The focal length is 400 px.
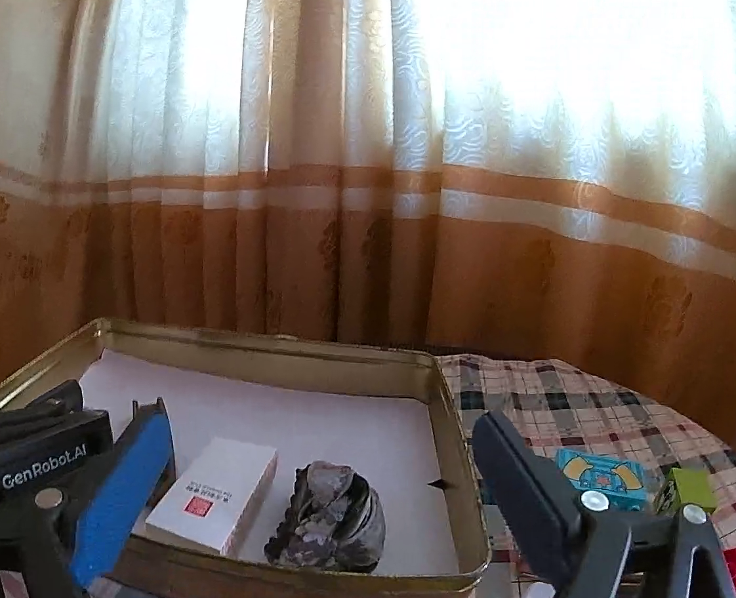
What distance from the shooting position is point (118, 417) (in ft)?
0.78

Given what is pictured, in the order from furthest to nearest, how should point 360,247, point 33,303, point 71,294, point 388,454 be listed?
point 71,294, point 33,303, point 360,247, point 388,454

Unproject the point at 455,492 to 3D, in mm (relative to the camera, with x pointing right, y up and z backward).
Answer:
(51, -105, -201)

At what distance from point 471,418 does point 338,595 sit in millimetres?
209

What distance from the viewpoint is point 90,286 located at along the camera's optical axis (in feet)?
3.12

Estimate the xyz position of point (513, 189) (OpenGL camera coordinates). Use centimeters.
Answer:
(19.4, 14.2, -49.2)

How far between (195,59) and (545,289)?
77.5cm

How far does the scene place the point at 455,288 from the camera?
51.3 cm

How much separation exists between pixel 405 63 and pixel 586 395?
17.84 inches

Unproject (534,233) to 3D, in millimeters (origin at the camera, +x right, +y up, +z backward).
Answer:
(219, 84, -492)

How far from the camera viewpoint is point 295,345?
11.98 inches

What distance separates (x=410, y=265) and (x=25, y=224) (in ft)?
3.09

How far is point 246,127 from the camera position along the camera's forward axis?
2.002ft

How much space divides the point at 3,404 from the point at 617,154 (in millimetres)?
648

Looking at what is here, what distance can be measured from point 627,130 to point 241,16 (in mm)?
699

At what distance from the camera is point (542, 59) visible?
1.370ft

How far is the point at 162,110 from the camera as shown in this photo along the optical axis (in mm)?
774

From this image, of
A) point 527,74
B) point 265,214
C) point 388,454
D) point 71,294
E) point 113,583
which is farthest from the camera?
point 71,294

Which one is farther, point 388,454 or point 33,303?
point 33,303

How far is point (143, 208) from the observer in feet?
2.80

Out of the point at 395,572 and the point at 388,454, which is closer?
the point at 395,572

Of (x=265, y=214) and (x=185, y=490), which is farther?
(x=265, y=214)

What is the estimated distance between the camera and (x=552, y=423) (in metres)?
0.30
